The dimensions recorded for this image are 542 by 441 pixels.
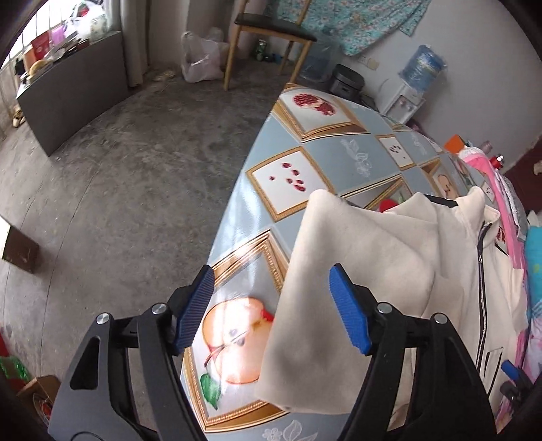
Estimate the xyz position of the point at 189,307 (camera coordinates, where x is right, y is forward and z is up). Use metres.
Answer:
(-0.035, 0.077, -0.039)

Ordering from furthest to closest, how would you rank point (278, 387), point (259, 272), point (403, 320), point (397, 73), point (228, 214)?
point (397, 73) > point (228, 214) > point (259, 272) > point (278, 387) > point (403, 320)

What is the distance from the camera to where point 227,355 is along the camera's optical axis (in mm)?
124

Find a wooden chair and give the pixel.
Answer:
(273, 25)

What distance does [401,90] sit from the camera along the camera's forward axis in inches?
45.74

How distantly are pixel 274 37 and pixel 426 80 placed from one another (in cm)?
121.4

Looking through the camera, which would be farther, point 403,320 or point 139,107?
point 139,107

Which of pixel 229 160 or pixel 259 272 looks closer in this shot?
pixel 259 272

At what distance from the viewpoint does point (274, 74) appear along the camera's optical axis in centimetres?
119.2

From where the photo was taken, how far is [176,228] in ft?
1.978

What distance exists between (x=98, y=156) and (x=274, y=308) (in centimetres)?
91.9

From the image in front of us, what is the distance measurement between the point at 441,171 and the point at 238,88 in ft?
3.555

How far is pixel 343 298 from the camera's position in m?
0.092

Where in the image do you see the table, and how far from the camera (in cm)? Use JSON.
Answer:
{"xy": [288, 170], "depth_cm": 19.6}

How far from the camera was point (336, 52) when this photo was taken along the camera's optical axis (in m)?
1.127

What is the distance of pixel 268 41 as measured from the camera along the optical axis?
1150 millimetres

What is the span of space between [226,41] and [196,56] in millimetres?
275

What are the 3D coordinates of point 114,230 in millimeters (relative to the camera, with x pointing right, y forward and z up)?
(-515, 534, -48)

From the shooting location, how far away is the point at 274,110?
24.8 cm
